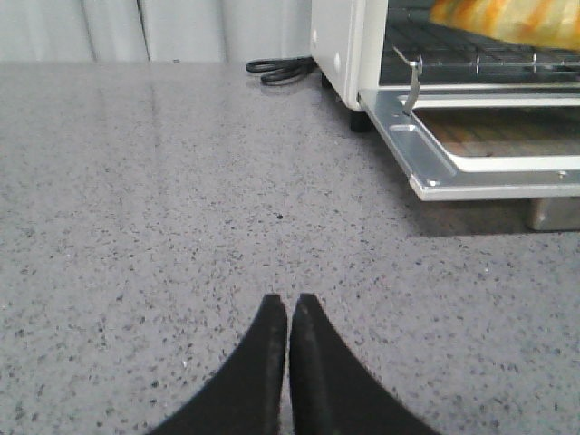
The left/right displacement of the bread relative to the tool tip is 185 mm right.
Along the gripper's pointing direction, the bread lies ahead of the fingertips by 251 mm.
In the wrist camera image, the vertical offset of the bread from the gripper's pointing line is 77 mm up.
